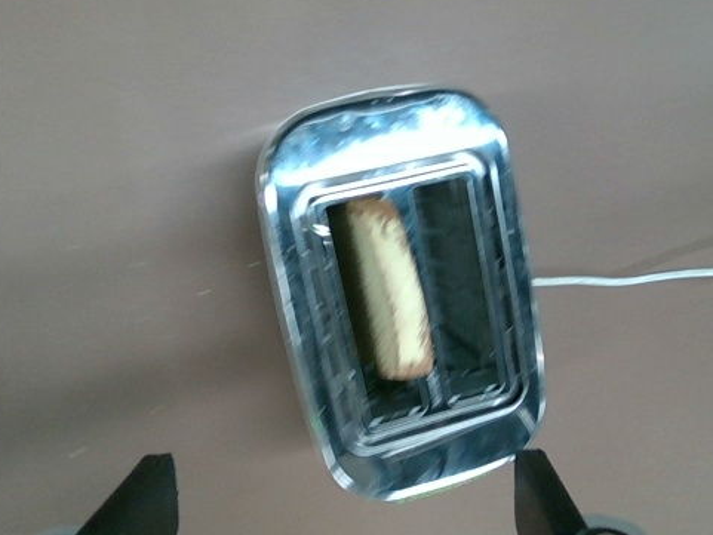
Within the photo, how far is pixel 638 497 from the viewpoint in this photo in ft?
2.012

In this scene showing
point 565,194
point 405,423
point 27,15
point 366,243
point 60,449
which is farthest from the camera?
point 565,194

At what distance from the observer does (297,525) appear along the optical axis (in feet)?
1.800

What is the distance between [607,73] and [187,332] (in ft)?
1.492

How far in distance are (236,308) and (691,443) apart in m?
0.510

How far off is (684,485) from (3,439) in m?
0.677

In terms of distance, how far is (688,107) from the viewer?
1.803 feet

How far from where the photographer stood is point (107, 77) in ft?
1.507

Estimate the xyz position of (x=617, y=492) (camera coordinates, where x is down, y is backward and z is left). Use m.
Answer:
(0.243, -0.608, -0.282)

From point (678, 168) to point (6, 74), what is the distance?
606 millimetres

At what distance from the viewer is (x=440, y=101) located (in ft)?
1.068

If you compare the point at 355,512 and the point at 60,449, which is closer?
the point at 60,449

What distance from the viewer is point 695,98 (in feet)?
1.804

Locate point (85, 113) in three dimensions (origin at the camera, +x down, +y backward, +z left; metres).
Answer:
(-0.123, -0.461, 0.215)

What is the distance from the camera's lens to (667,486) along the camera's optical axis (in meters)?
0.618

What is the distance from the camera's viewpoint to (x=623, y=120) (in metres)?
0.540

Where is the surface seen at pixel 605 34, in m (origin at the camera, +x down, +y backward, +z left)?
(-0.220, -0.524, -0.236)

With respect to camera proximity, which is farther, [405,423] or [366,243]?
[405,423]

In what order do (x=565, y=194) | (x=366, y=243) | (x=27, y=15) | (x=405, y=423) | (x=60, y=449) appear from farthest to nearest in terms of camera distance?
(x=565, y=194) > (x=60, y=449) > (x=27, y=15) > (x=405, y=423) > (x=366, y=243)

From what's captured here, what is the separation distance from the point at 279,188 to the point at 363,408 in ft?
0.470

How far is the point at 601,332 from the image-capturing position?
1.878 ft

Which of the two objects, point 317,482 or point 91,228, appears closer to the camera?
point 91,228

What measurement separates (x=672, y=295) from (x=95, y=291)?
21.76 inches
